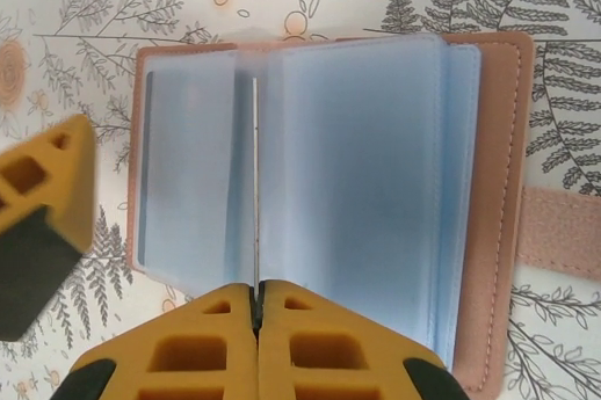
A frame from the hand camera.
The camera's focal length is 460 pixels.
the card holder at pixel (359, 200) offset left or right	right 0.032m
